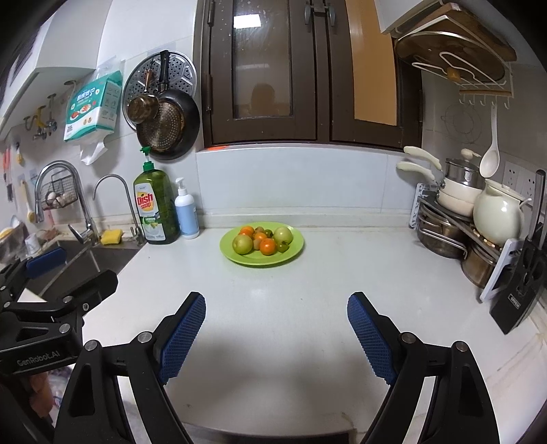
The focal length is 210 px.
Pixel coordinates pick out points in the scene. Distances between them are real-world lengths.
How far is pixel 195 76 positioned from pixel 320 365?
2.410 feet

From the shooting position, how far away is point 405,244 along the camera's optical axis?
546 millimetres

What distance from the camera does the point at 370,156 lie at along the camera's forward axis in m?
0.558

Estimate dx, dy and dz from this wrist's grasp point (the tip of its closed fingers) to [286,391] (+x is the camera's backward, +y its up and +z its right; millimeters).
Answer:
(-97, -174, 13)

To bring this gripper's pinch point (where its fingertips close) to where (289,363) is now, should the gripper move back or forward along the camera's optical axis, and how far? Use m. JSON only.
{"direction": "forward", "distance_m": 0.137}

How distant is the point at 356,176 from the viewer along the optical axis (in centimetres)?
58.9

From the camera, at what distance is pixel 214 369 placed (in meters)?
0.254

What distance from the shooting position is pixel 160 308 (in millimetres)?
355

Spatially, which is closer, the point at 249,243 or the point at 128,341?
the point at 128,341

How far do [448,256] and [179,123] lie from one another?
33.89 inches

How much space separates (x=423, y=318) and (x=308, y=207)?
1.491 feet

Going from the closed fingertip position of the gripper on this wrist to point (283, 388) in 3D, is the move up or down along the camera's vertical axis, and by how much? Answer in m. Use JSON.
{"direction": "down", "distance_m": 0.171}

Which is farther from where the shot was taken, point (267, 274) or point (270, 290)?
point (267, 274)

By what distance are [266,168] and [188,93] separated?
337 mm

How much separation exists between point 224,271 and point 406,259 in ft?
1.518

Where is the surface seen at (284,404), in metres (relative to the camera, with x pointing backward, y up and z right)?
(-0.208, -0.219, 0.011)

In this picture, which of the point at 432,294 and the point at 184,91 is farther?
the point at 184,91

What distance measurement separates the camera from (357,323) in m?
0.100

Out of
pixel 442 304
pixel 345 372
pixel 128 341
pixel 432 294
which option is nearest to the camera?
pixel 345 372

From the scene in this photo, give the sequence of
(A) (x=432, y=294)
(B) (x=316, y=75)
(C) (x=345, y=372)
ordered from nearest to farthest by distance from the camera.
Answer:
(C) (x=345, y=372) < (A) (x=432, y=294) < (B) (x=316, y=75)

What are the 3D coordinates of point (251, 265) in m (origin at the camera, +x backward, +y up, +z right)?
(-0.487, -0.071, -0.059)

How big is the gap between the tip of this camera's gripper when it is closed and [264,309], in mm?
257

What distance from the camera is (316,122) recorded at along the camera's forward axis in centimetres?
58.1

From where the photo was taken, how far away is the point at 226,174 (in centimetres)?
60.0

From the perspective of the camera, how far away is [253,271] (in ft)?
1.529

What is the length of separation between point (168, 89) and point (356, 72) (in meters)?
0.581

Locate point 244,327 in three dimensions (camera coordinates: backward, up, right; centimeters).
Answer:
(-32.9, -15.6, -5.4)
